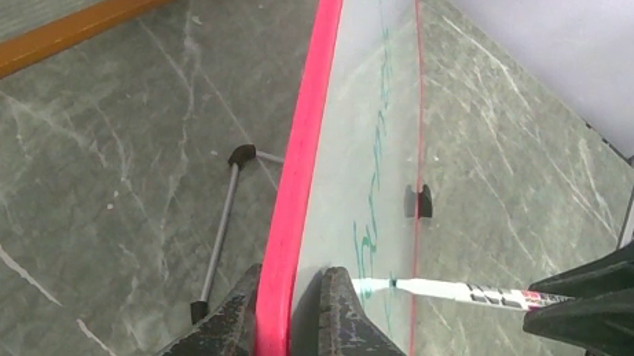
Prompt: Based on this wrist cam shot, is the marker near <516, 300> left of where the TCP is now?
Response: no

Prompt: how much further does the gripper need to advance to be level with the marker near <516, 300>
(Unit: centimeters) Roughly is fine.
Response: approx. 6 centimeters

